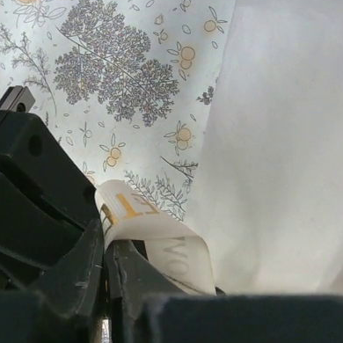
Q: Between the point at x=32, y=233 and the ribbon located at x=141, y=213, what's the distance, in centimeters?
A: Approximately 4.3 centimeters
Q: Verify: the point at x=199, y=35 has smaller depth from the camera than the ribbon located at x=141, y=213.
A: No
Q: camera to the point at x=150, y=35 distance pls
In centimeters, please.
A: Approximately 30.1 centimeters
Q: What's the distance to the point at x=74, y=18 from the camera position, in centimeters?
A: Approximately 32.6 centimeters
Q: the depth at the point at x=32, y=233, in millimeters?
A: Approximately 133 millimeters
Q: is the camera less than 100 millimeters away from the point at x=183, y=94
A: No
